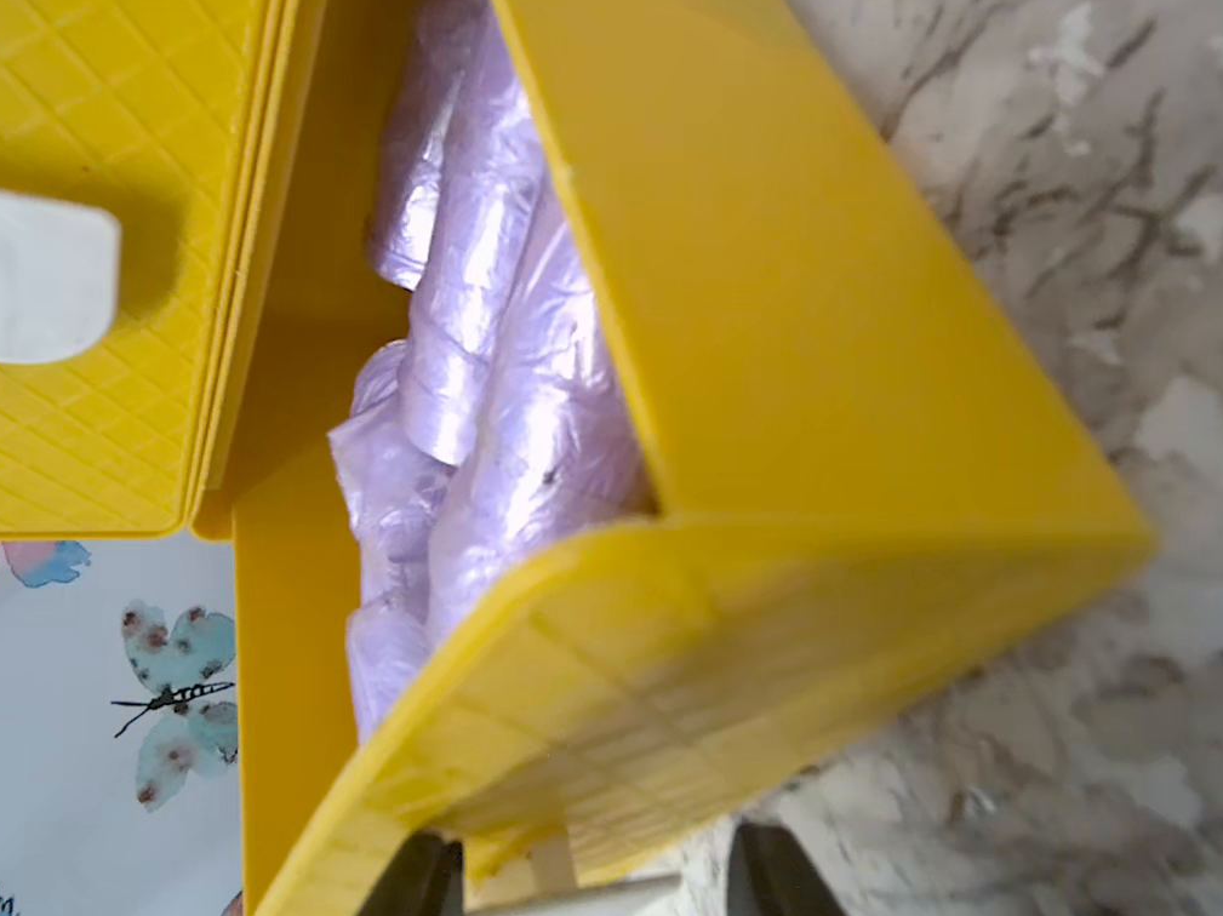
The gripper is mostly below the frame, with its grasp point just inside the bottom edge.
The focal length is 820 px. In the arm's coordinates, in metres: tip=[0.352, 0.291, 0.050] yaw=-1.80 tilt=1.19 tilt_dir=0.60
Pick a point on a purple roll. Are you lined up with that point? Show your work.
Purple roll: pixel (498, 173)
Going straight down, the gripper lands at: (845, 839)
Error right in the image ≈ -0.021 m
Error up in the image ≈ 0.093 m
Image right, in the arm's axes = (cos(yaw), sin(yaw)) = (cos(-1.80), sin(-1.80)) = (-0.227, -0.974)
Image up, in the arm's axes = (-sin(yaw), cos(yaw)) = (0.974, -0.227)
Move = error right × image right + error up × image up = -0.021 × (-0.227, -0.974) + 0.093 × (0.974, -0.227) = (0.095, -0.001) m
New position = tip + move = (0.352, 0.291) + (0.095, -0.001) = (0.447, 0.290) m
Distance to move = √(0.095² + (-0.001)²) = 0.095 m
Lined up (within 0.02 m)? 0.095 ≥ 0.02, so no
